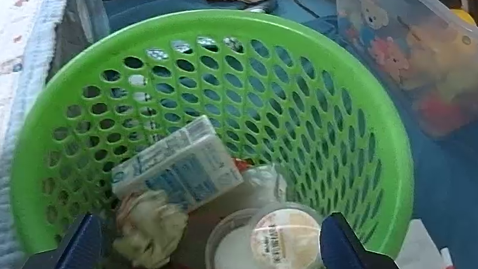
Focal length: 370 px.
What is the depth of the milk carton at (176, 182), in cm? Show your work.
Physical size ≈ 7.4 cm
Opposite edges: (153, 143), (193, 210)
Apparent size = sqrt((193 - 153)^2 + (210 - 143)^2) = 78 px
Depth = focal length * physical size / apparent size = 370 * 7.4 / 78 = 35.1 cm
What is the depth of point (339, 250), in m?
0.099
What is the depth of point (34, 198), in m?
0.215
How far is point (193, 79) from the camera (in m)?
0.357
